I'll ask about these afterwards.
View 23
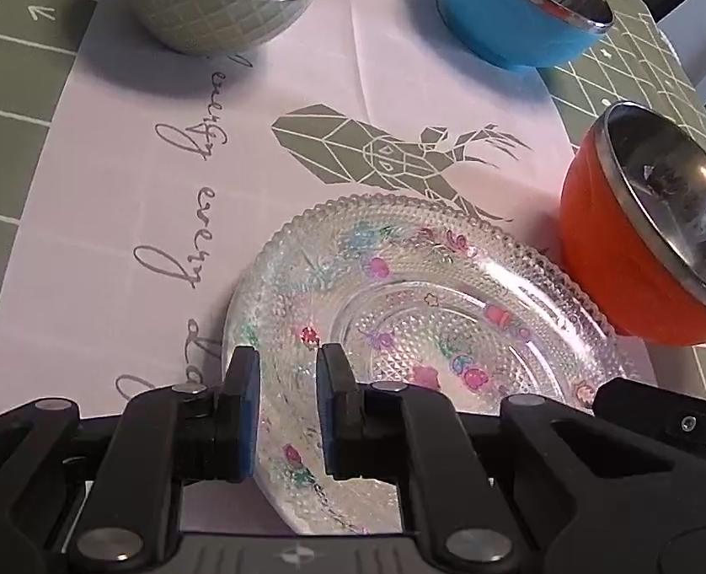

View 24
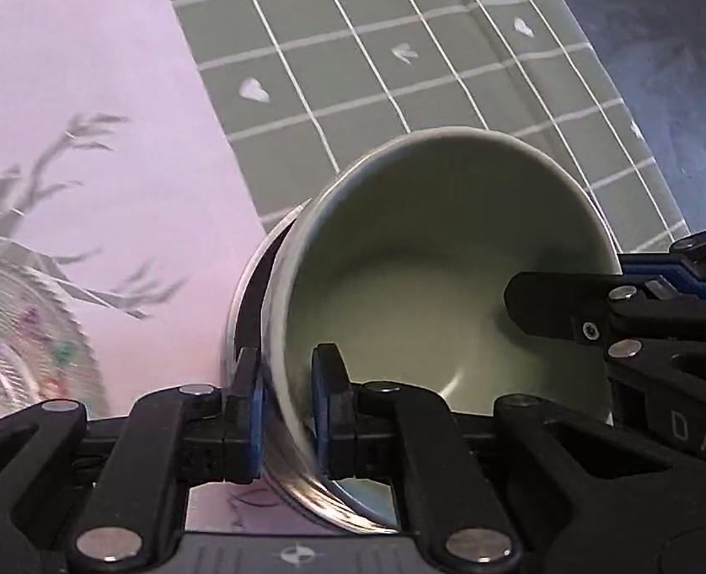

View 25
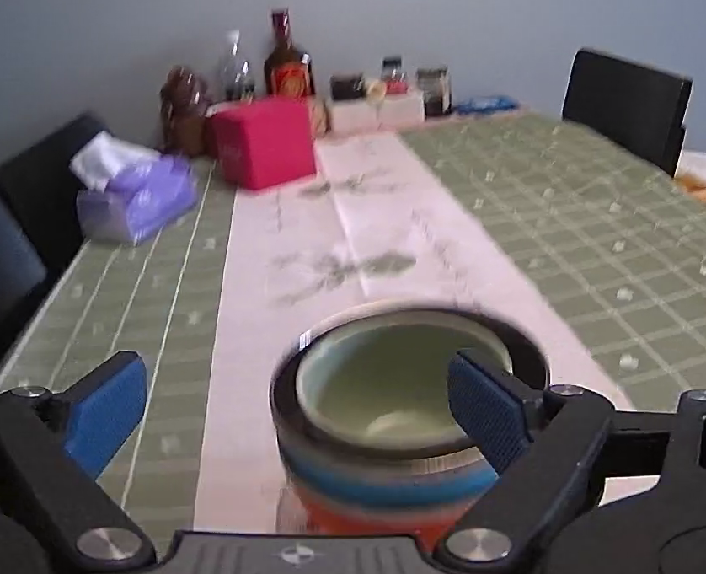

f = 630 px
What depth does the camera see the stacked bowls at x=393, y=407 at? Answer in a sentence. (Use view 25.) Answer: Relative to the camera, the stacked bowls at x=393, y=407 sits at a depth of 0.321 metres.
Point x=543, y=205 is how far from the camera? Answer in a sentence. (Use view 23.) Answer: The distance between the lens and point x=543, y=205 is 0.337 metres.
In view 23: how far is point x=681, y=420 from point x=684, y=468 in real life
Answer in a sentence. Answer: The distance of point x=684, y=468 from point x=681, y=420 is about 0.116 metres.
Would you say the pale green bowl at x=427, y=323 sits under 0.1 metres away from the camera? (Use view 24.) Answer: No
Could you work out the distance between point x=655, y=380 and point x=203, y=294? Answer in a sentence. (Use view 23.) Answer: The 3D distance between point x=655, y=380 and point x=203, y=294 comes to 0.234 metres.
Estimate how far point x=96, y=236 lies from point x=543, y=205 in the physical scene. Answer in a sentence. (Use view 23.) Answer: Measured point to point, point x=543, y=205 and point x=96, y=236 are 0.237 metres apart.
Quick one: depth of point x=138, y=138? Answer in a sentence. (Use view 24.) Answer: The distance from the camera to point x=138, y=138 is 0.302 metres.
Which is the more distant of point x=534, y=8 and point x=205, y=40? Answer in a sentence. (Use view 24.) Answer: Of point x=534, y=8 and point x=205, y=40, the camera is farther from point x=534, y=8.
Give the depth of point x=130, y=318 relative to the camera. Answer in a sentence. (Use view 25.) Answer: The range from the camera to point x=130, y=318 is 0.615 metres.
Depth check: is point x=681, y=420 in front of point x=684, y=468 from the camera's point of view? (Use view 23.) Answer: No
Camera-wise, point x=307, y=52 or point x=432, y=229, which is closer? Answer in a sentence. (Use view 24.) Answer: Out of point x=307, y=52 and point x=432, y=229, closest to the camera is point x=432, y=229.
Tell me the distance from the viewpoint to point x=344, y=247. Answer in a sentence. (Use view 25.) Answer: The camera is separated from point x=344, y=247 by 0.716 metres.
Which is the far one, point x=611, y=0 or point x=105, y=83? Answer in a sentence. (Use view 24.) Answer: When point x=611, y=0 and point x=105, y=83 are compared by camera distance, the farther is point x=611, y=0.
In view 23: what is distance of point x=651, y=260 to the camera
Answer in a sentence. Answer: Along the camera's viewing axis, point x=651, y=260 is 0.240 metres out.
